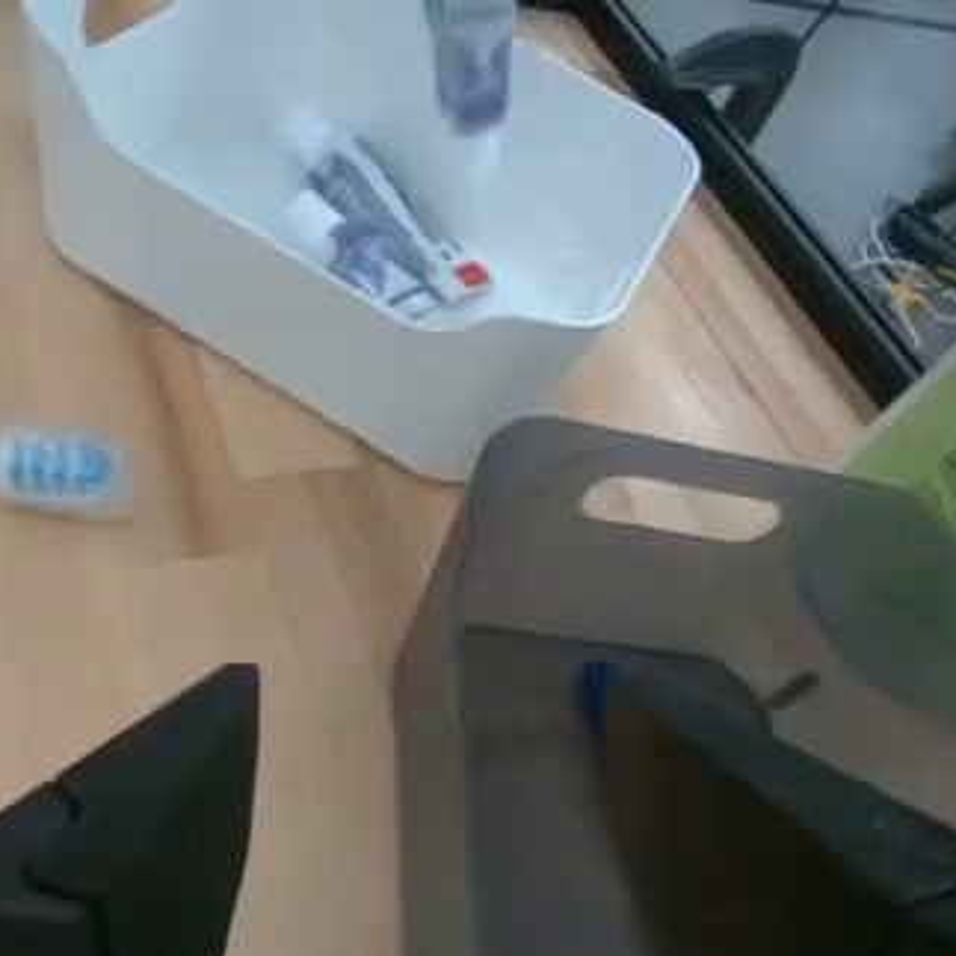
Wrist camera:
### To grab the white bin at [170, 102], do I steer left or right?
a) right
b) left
b

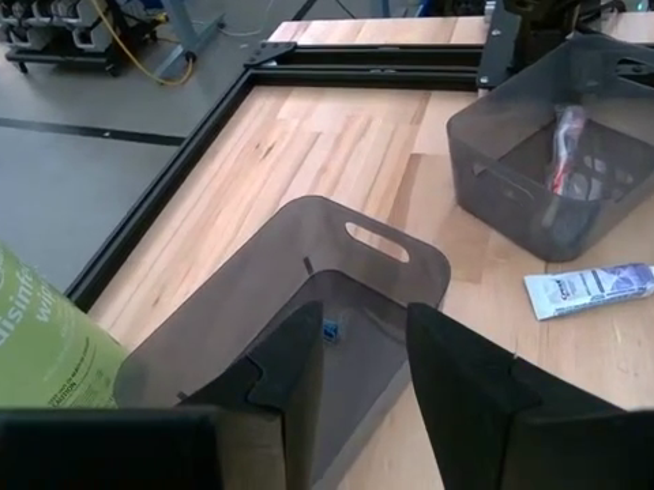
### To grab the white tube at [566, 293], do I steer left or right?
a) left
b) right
b

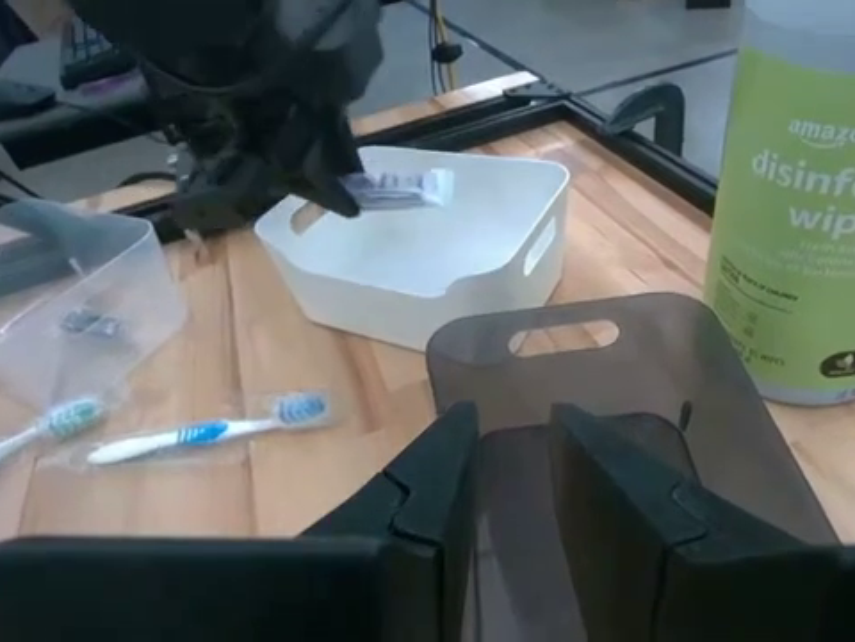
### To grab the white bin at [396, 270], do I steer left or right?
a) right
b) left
b

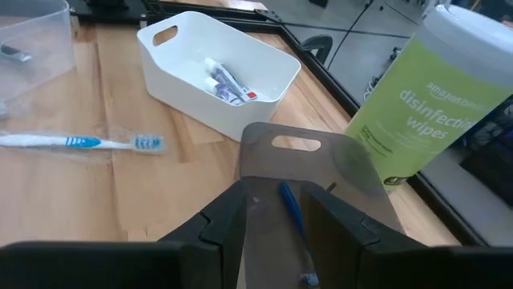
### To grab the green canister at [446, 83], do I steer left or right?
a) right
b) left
a

